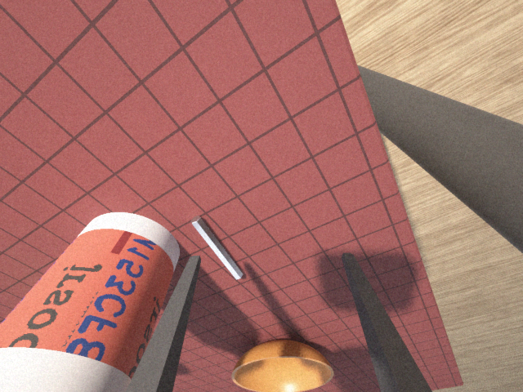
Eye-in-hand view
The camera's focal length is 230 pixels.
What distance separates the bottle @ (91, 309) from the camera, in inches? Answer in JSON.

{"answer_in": 4.0}

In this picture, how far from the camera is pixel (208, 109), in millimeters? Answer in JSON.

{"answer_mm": 112}

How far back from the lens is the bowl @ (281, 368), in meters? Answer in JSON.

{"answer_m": 0.284}

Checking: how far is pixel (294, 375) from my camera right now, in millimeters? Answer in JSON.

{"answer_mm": 281}

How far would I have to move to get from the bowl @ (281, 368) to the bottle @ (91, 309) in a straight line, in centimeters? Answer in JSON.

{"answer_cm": 26.3}

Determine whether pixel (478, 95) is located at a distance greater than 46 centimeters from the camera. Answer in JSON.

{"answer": true}

